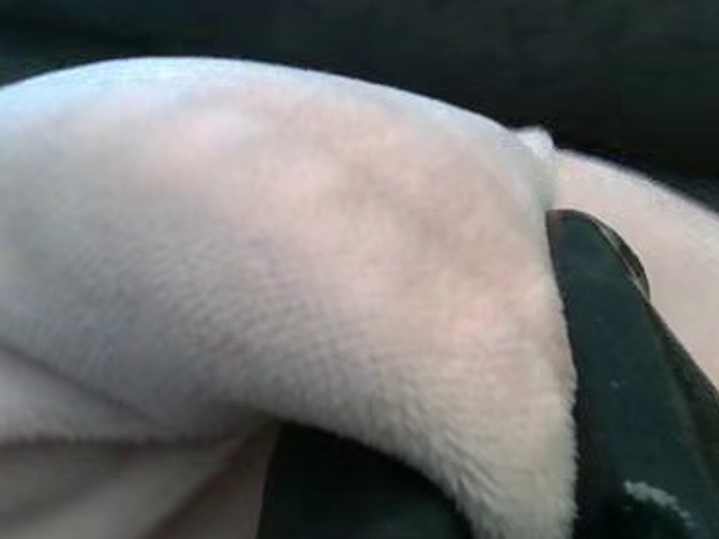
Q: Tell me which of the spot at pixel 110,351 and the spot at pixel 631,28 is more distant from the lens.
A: I'd go with the spot at pixel 631,28.
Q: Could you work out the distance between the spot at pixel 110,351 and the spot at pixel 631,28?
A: It's about 0.414 metres.
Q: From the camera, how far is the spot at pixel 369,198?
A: Estimated at 0.061 metres.
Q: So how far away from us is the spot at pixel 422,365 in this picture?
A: 0.054 metres or so.
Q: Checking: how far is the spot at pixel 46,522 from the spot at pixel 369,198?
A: About 0.045 metres, straight-line.
